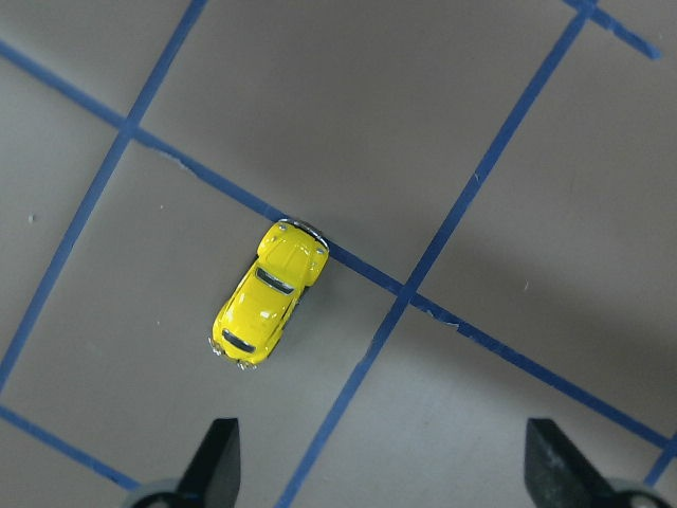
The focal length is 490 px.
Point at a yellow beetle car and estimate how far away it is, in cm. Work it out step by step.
Pixel: (292, 253)
Opposite edges: (230, 360), (309, 225)
Size in pixels = √((309 - 230)² + (360 - 225)²) = 156 px
Actual size ≈ 10.6 cm
Distance = focal length · actual size / size in pixels = 490 · 10.6 / 156 = 33.3 cm
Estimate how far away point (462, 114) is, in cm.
32.9
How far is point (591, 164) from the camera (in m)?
0.332
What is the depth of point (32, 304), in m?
0.346
